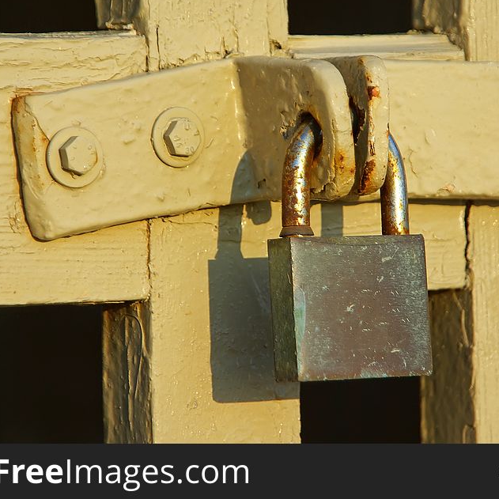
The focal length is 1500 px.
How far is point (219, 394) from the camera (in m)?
0.499
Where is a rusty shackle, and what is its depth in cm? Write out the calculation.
Pixel: (302, 188)
Edge pixels: (283, 175), (406, 199)
Size in the image = √((406 - 283)² + (199 - 175)²) = 125 px
True size ≈ 3.9 cm
Depth = focal length × true size / size in the image = 1500 × 3.9 / 125 = 46.8 cm
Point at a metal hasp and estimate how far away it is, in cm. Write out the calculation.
Pixel: (192, 138)
Edge pixels: (18, 167), (385, 107)
Size in the image = √((385 - 18)² + (167 - 107)²) = 372 px
True size ≈ 11.9 cm
Depth = focal length × true size / size in the image = 1500 × 11.9 / 372 = 48.0 cm
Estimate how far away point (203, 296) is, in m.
0.497
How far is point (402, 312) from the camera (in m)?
0.461
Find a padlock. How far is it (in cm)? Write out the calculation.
Pixel: (346, 284)
Edge pixels: (313, 120), (363, 376)
Size in the image = √((363 - 313)² + (376 - 120)²) = 261 px
True size ≈ 8.0 cm
Depth = focal length × true size / size in the image = 1500 × 8.0 / 261 = 46.0 cm
